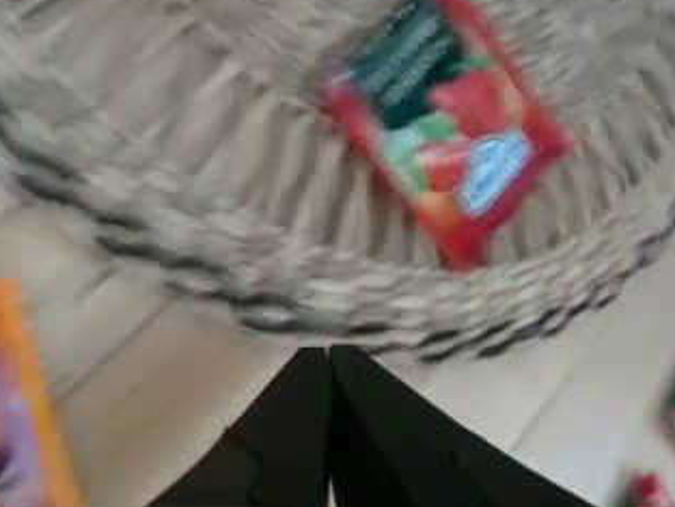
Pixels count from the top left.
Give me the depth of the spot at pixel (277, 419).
7.8 centimeters

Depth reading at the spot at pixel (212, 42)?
18.7 centimeters

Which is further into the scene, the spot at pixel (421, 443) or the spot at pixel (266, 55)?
the spot at pixel (266, 55)

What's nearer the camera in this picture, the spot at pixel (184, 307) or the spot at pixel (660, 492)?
the spot at pixel (184, 307)

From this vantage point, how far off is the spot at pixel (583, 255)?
26.2 centimeters

